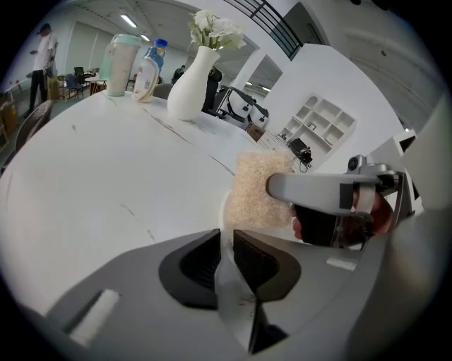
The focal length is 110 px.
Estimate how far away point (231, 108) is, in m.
1.755
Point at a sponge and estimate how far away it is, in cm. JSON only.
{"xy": [251, 207], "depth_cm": 10.9}
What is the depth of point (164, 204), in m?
0.104
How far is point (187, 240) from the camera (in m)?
0.073
